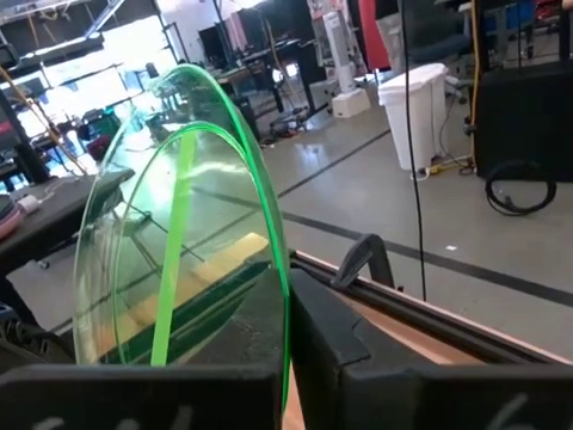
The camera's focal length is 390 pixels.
Query: What's the distance from my viewpoint to the surface at 427,298? No need to be exact.
Result: approx. 170cm
Query: Between the surface at 416,25 and the surface at 276,344, what's the distance? No need to be exact.
Result: approx. 429cm
Query: is the surface at 416,25 behind the surface at 570,301 depth-wise
Return a boolean.
Result: true
